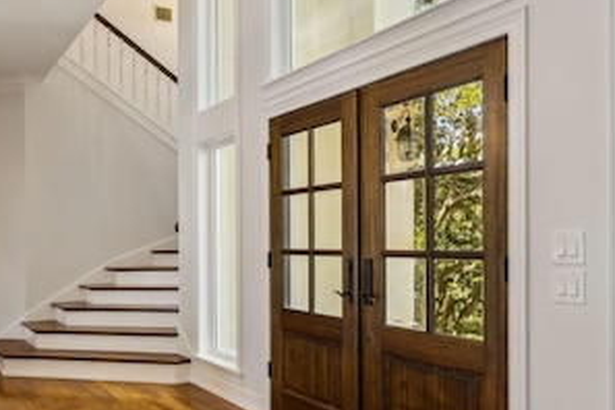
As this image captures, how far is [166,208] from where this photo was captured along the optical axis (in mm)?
6957

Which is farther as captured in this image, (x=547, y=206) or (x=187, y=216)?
(x=187, y=216)

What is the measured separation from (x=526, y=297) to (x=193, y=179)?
315 centimetres

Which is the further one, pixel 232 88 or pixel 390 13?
pixel 232 88

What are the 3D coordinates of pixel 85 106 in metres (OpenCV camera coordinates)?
(-2.43, -1.05, 6.58)

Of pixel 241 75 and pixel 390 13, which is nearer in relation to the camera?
pixel 390 13

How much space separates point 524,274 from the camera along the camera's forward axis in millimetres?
2326

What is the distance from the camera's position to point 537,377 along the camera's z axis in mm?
2254

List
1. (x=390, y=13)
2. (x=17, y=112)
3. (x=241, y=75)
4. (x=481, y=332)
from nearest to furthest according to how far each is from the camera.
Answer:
(x=481, y=332) < (x=390, y=13) < (x=241, y=75) < (x=17, y=112)

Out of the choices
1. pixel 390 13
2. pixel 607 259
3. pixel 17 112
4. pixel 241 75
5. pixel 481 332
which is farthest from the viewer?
pixel 17 112

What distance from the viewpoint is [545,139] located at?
2293 millimetres

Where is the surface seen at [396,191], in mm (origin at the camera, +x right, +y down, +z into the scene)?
(428, -54, 3000)

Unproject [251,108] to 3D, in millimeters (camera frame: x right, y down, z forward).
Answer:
(-387, -634, 4129)

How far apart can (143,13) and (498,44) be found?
19.9ft

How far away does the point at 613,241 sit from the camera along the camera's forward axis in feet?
6.73

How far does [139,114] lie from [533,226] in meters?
5.44

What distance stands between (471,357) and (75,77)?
552 centimetres

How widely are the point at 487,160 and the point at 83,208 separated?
199 inches

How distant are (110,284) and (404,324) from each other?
13.8 ft

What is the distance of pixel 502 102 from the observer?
8.07ft

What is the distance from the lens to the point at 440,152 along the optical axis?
278 cm

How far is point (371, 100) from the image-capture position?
3.13 m

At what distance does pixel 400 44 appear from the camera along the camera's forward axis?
294 cm
